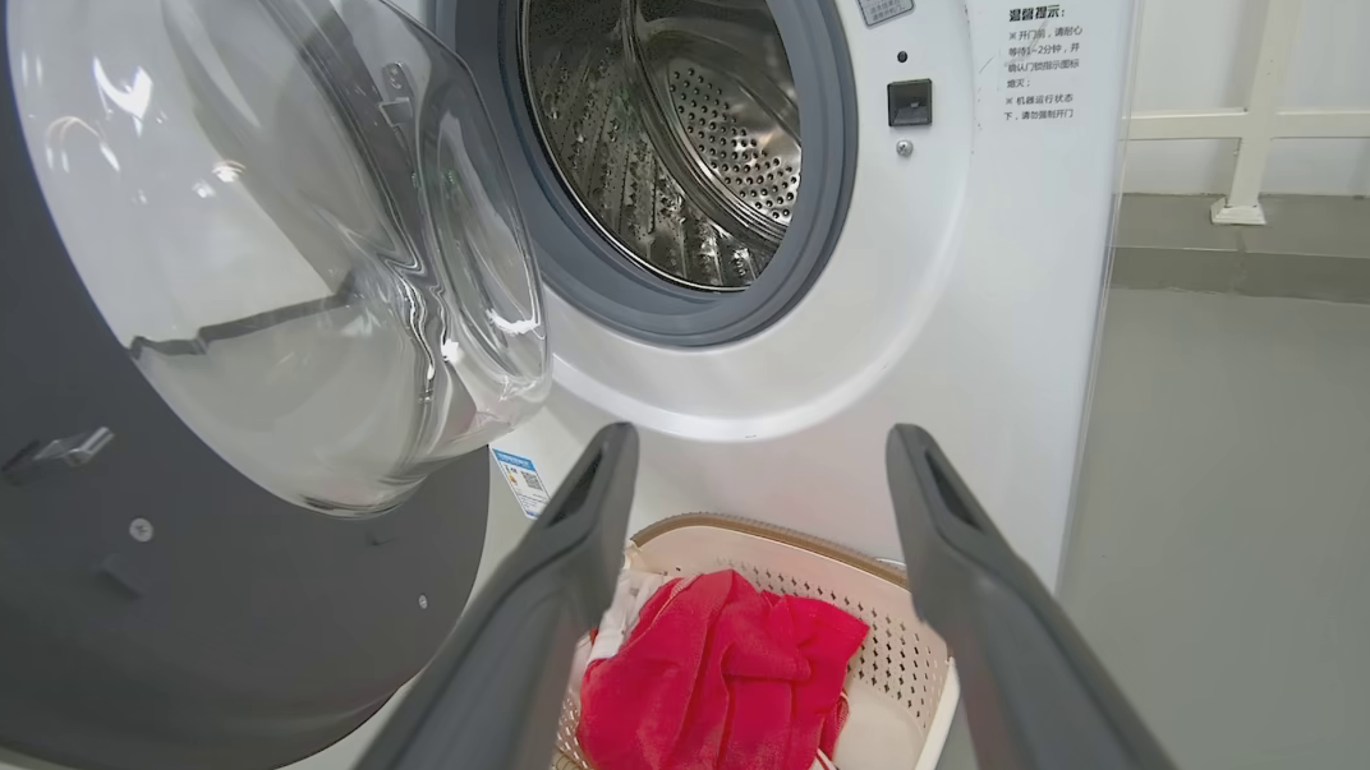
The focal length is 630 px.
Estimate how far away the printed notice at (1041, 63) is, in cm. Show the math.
Actual size ≈ 3.2 cm
Edges: (1004, 61), (1080, 66)
Size in the image = √((1080 - 1004)² + (66 - 61)²) = 76 px
Depth = focal length × actual size / size in the image = 630 × 3.2 / 76 = 26.5 cm
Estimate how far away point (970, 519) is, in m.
0.09
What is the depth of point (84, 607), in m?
0.16
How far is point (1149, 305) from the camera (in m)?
1.03
